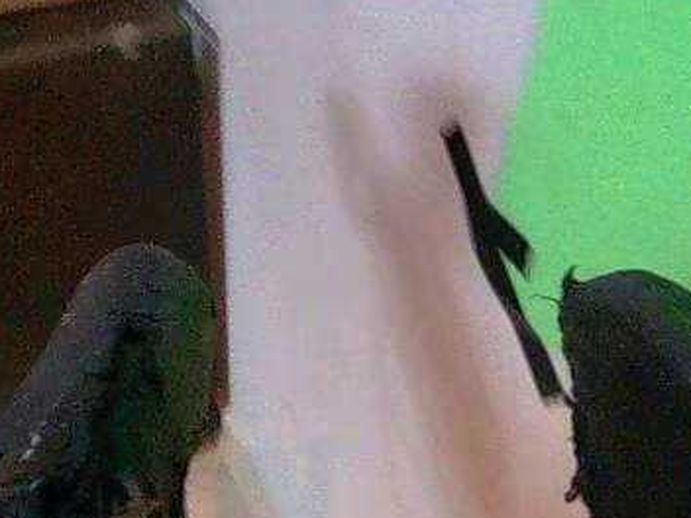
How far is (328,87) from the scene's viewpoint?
0.42 meters

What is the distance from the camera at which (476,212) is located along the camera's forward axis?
1.068 feet

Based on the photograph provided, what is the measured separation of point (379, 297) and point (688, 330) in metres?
0.37

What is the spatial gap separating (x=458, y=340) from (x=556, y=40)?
0.558 ft

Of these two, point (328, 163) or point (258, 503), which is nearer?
point (328, 163)

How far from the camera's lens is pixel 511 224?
30.5 centimetres

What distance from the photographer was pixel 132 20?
53.9cm

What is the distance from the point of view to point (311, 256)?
525 millimetres

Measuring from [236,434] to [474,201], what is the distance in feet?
2.02

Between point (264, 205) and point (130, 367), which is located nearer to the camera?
point (130, 367)

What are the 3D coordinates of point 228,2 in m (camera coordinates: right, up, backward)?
(-0.076, 0.166, -0.506)

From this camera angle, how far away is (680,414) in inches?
2.90

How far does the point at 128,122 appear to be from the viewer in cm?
55.2

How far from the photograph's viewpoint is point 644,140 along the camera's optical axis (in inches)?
9.02

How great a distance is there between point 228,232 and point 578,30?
1.491 ft

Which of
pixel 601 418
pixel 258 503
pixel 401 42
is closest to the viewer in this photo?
pixel 601 418

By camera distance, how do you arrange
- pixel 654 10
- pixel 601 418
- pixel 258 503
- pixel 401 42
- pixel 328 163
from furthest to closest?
pixel 258 503
pixel 328 163
pixel 401 42
pixel 654 10
pixel 601 418

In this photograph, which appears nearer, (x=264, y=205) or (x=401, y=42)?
(x=401, y=42)

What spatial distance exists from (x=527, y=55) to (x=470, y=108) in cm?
4.3

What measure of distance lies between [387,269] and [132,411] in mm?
368

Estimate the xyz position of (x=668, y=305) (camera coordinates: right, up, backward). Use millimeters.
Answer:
(35, -5, -86)

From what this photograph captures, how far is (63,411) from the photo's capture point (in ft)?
0.21

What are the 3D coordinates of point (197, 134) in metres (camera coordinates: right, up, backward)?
(-0.111, 0.093, -0.588)
